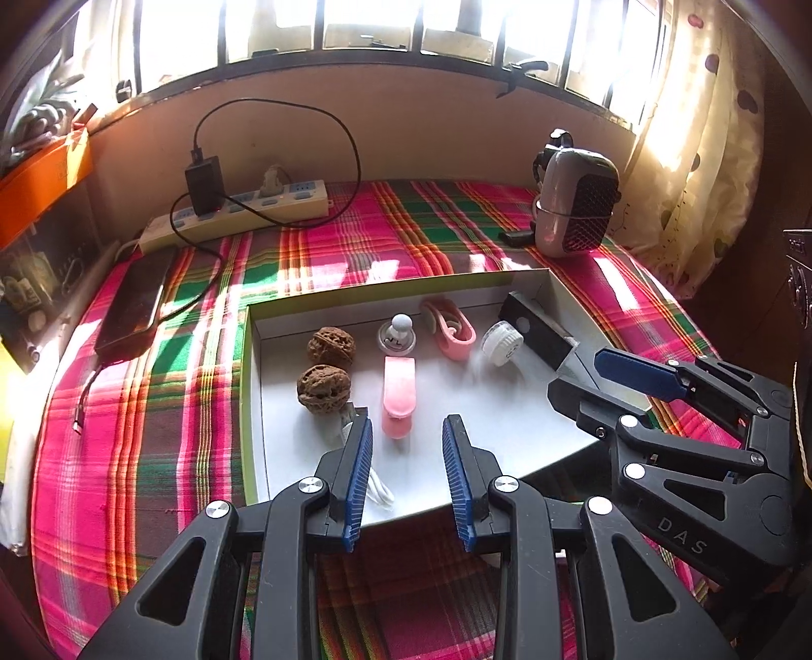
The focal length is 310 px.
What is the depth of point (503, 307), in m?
0.237
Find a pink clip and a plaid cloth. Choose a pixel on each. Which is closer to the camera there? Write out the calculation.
Pink clip: pixel (399, 369), depth ≈ 17.9 cm
Plaid cloth: pixel (156, 452), depth ≈ 14.6 cm
Depths: 14.6 < 17.9
Closer: plaid cloth
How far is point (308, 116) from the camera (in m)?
0.338
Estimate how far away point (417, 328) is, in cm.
23.1
